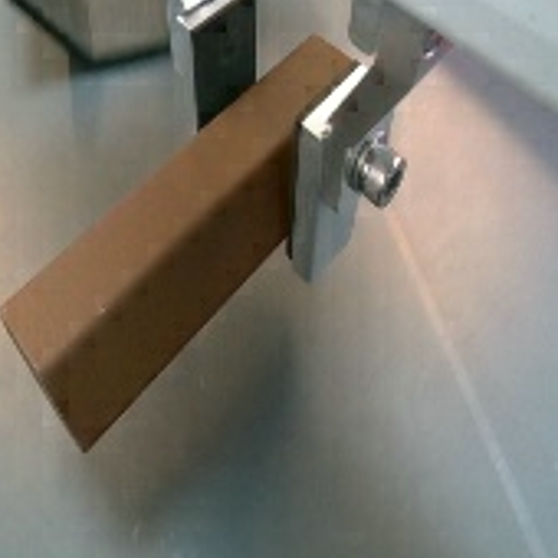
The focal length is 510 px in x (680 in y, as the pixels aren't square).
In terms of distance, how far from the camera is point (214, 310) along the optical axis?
5.53 inches

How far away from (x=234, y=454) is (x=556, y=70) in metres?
0.115

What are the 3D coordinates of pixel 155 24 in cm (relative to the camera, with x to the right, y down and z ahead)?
(-5.8, -9.0, 24.0)

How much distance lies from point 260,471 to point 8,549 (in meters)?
0.073

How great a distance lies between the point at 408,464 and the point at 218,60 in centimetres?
10.4

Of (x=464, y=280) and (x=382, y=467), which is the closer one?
(x=382, y=467)

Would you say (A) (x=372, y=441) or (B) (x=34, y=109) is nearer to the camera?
(A) (x=372, y=441)

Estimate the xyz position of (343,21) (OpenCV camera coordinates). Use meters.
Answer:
(0.031, -0.095, 0.255)

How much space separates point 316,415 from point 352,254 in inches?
1.99

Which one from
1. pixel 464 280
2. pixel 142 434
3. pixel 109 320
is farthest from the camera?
pixel 464 280

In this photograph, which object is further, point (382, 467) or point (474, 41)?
point (382, 467)

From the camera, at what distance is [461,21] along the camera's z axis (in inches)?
2.75

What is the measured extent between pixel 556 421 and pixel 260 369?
3.59 inches

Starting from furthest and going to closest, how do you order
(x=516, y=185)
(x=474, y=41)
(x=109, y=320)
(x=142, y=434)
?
(x=516, y=185)
(x=142, y=434)
(x=109, y=320)
(x=474, y=41)

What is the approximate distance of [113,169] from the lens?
0.204m

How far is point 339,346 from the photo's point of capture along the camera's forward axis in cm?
17.0

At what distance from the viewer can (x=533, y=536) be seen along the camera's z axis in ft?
0.473

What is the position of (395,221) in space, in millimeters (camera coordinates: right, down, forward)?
(43, -16, 196)

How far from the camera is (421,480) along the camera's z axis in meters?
0.150

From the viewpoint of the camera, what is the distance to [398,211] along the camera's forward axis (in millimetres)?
198

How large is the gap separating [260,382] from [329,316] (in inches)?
1.19

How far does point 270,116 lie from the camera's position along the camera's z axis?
139 mm

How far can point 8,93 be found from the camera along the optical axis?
0.736 feet
